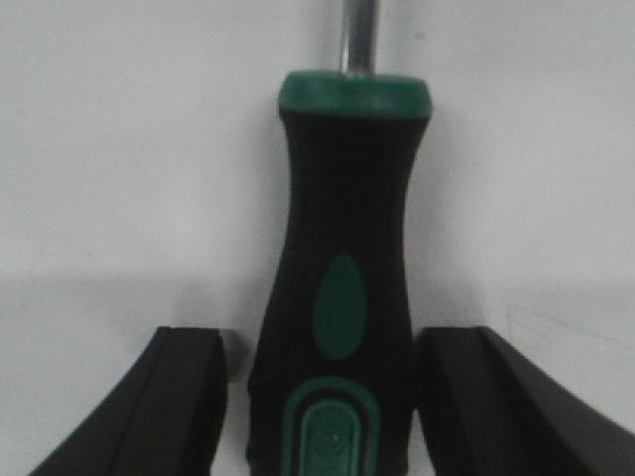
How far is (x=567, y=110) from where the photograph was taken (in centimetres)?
11.1

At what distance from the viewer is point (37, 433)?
5.09 inches

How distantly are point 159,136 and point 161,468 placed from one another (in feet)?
0.20

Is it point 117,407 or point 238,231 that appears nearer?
point 117,407

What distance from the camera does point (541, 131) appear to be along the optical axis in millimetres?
113

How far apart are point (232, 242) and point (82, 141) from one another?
35 millimetres

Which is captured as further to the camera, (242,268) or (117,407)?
(242,268)

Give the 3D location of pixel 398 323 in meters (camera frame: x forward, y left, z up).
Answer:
(0.102, -0.014, -0.015)

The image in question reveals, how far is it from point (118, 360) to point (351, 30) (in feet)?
0.27

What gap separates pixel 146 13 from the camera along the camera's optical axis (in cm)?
10.6

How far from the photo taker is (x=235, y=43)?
4.19 inches

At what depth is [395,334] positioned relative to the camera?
102 mm

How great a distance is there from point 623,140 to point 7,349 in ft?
0.44

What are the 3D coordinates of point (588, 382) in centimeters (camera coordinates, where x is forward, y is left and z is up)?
(12.7, -5.9, -3.2)

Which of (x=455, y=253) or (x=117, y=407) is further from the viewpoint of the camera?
(x=455, y=253)

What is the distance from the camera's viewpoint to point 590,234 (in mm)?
119

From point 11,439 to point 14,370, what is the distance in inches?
0.68

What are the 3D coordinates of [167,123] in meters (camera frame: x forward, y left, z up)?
(0.111, 0.029, 0.022)

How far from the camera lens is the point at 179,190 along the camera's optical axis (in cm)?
11.5

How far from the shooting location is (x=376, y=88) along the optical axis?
8.9 cm

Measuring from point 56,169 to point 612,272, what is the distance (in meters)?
0.12
